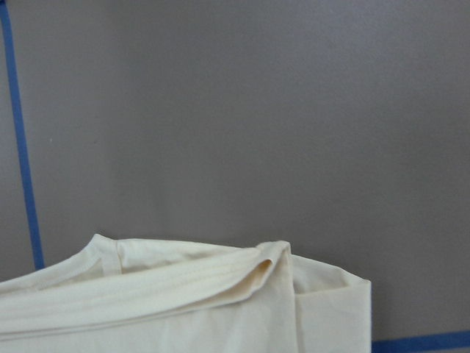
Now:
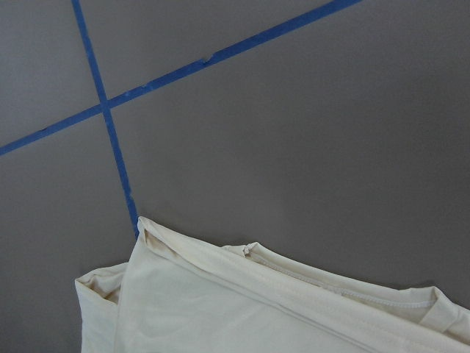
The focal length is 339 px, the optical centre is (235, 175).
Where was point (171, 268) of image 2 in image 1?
out of view
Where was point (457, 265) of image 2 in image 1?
out of view
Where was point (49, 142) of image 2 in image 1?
out of view
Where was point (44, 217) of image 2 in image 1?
out of view
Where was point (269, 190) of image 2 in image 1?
out of view
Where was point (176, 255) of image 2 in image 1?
out of view
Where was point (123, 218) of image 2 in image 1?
out of view
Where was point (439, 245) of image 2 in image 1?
out of view
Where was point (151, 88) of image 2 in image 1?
out of view
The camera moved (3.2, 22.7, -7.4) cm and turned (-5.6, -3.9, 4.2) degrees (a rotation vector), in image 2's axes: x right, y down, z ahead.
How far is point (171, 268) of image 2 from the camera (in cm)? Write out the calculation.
Same point in image 1: out of view, so can't triangulate
Depth by eye ≈ 35.3 cm
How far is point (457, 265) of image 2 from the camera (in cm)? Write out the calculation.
Same point in image 1: out of view, so can't triangulate
Depth by eye ≈ 27.3 cm
